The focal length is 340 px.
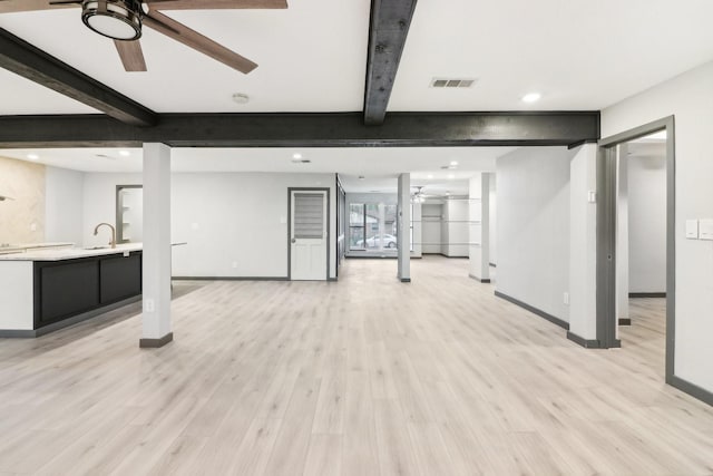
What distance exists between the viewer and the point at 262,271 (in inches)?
294

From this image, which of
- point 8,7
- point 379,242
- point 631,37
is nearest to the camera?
point 8,7

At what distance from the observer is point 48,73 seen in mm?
2299

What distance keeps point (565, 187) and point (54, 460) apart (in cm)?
501

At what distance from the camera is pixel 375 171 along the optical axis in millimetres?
7270

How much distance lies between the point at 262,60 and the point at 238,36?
0.30 m

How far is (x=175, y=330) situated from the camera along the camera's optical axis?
4.01m

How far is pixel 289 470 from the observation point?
1.68 metres

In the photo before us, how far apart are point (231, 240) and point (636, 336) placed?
7.02 m

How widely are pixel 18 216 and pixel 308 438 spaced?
7209 millimetres

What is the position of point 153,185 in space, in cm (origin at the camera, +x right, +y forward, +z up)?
(-209, 348, 54)

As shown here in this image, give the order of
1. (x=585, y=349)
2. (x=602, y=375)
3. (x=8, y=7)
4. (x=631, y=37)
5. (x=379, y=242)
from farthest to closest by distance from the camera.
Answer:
1. (x=379, y=242)
2. (x=585, y=349)
3. (x=602, y=375)
4. (x=631, y=37)
5. (x=8, y=7)

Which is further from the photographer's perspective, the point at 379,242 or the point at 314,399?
the point at 379,242

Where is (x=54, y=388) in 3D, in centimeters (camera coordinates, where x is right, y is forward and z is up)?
(-228, 256, -113)

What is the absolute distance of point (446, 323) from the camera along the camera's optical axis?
429 cm

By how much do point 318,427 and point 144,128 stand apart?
329 cm

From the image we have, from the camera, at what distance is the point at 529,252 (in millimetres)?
4895

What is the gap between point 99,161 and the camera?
20.0 feet

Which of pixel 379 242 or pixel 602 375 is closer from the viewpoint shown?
pixel 602 375

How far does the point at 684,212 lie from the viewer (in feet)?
8.29

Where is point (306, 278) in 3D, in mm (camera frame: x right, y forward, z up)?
(-1093, 7480, -884)

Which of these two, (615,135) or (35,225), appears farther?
(35,225)

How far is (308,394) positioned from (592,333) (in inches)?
114
